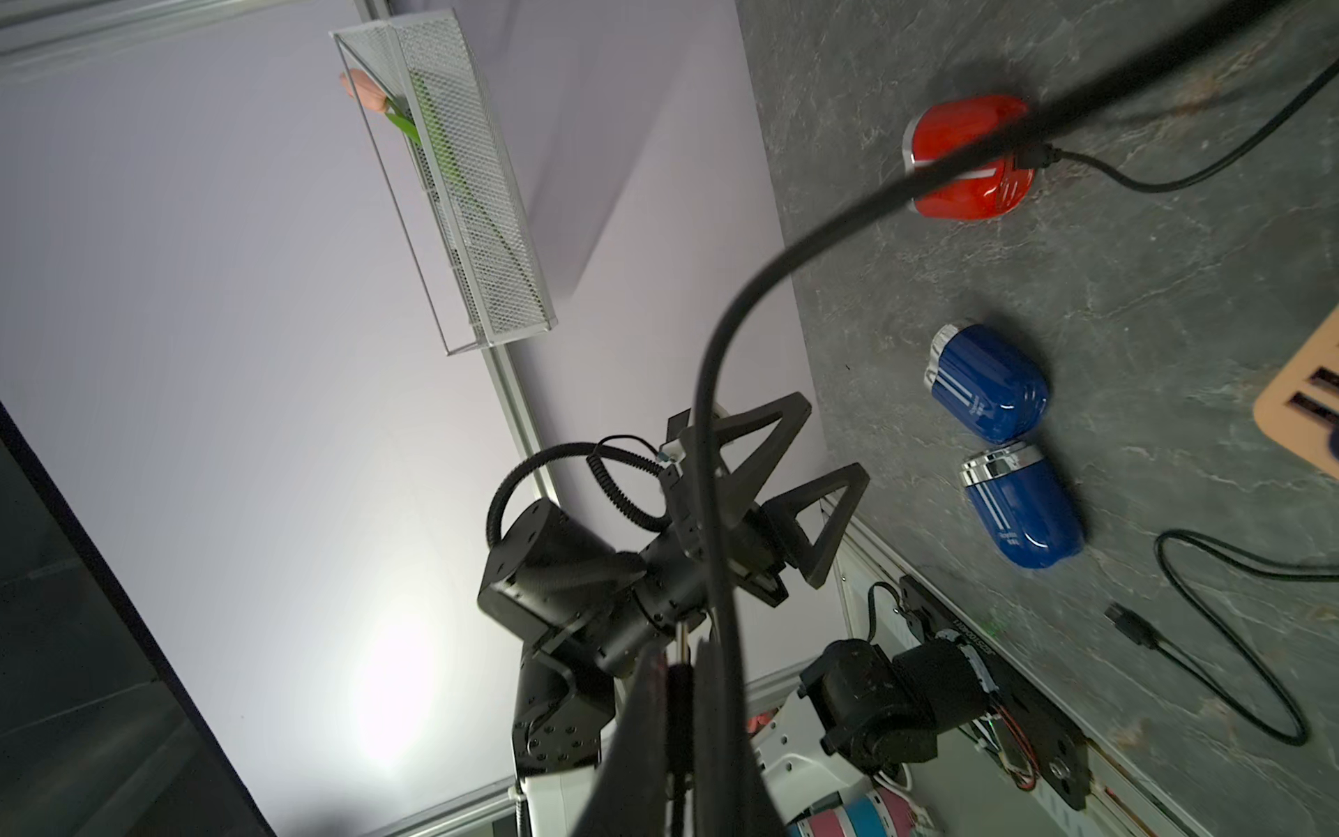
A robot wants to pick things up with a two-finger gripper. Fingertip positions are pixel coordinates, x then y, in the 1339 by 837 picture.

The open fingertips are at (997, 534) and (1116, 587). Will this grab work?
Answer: No

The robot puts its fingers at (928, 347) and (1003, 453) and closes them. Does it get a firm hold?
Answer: No

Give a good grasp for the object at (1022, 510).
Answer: [[975, 448], [1068, 436]]

